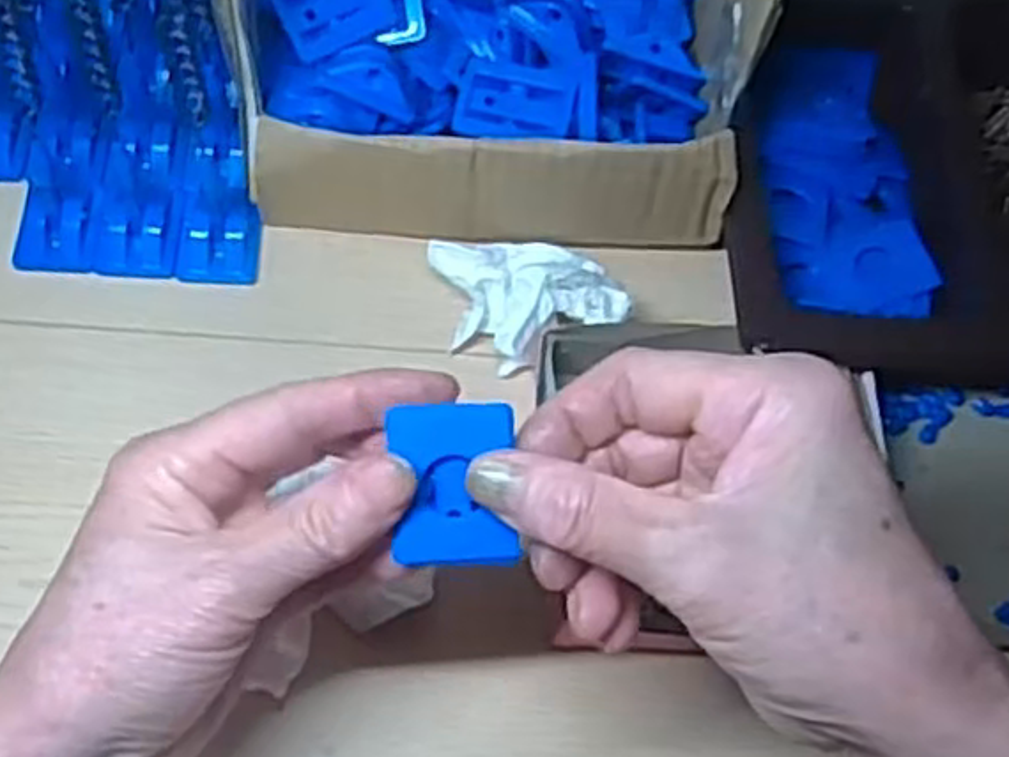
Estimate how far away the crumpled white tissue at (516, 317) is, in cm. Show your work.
Edge pixels: (450, 287), (626, 292)
Physical span ≈ 7.2 cm
Span in the image = sqrt((626 - 450)^2 + (292 - 287)^2) = 176 px
Focal length ≈ 1180 px
Depth = focal length * physical span / span in the image = 1180 * 7.2 / 176 = 48.3 cm
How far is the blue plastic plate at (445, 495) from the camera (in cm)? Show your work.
Edge pixels: (456, 402), (455, 566)
Physical span ≈ 4.5 cm
Span in the image = sqrt((456 - 455)^2 + (566 - 402)^2) = 164 px
Depth = focal length * physical span / span in the image = 1180 * 4.5 / 164 = 32.4 cm
